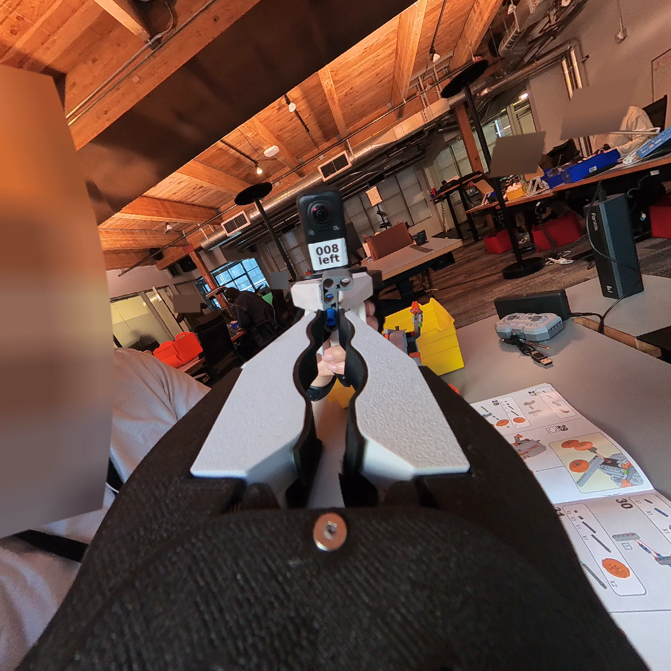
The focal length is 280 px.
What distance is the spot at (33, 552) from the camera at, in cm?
26.2 cm
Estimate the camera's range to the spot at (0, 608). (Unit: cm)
23.4 cm
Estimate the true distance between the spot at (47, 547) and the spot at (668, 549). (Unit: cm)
52.2 cm
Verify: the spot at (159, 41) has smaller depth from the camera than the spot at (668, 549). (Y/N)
N
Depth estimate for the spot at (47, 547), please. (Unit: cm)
26.8 cm
